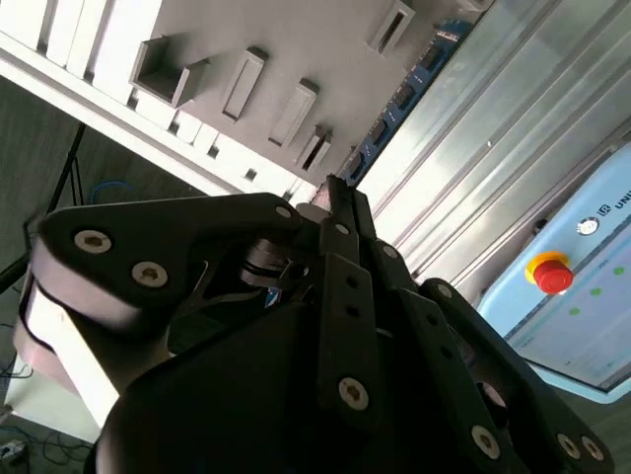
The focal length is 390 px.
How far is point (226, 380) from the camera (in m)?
0.066
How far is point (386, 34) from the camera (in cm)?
27.7
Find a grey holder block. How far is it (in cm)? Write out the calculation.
Position in the image: (246, 74)
Edges: (226, 116), (258, 49)
Size in pixels = √((258 − 226)² + (116 − 49)²) = 74 px
Physical size ≈ 5.8 cm
Distance = focal length × physical size ÷ size in pixels = 390 × 5.8 ÷ 74 = 30.6 cm
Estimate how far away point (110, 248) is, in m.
0.076
